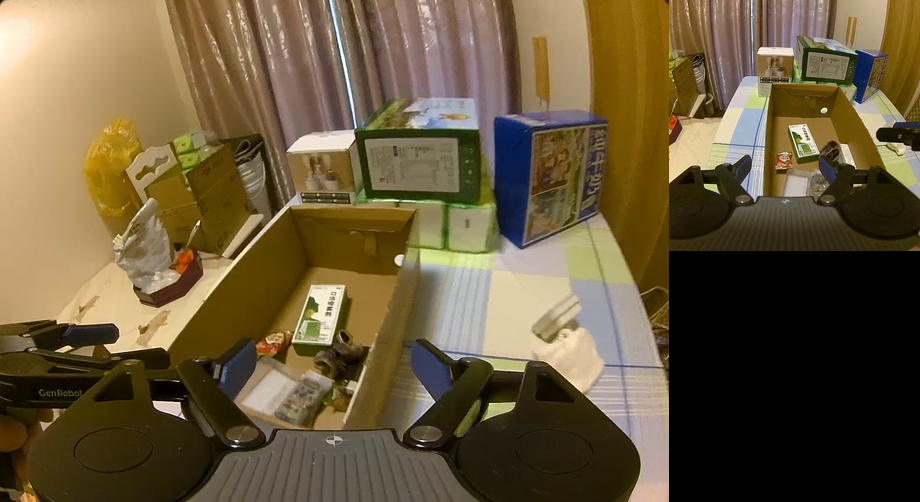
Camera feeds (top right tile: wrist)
<question>What's the range from the camera to point (839,114)?
A) 77.1in B) 35.9in C) 16.8in</question>
<answer>C</answer>
<question>What's the range from the camera to point (779,87)?
A) 11.0in B) 16.3in C) 7.4in</question>
<answer>B</answer>
<question>What's the range from the camera to the checked tablecloth at pixel (743,123)?
A) 38.2in B) 17.7in</question>
<answer>B</answer>
<question>What's the range from the camera to point (840,186)?
A) 5.4in B) 2.8in</question>
<answer>B</answer>
<question>What's the range from the camera to the small red sweet packet at pixel (783,161)?
A) 7.7in B) 13.2in</question>
<answer>B</answer>
<question>What's the range from the camera to point (733,86)?
A) 60.1in B) 119.0in</question>
<answer>A</answer>
<question>Please verify whether the lens is less than 50in from point (855,93).
A) Yes B) No</question>
<answer>A</answer>
<question>How far is the small red sweet packet at pixel (783,161) to point (681,147)?
A) 43.5in B) 69.2in C) 27.3in</question>
<answer>C</answer>
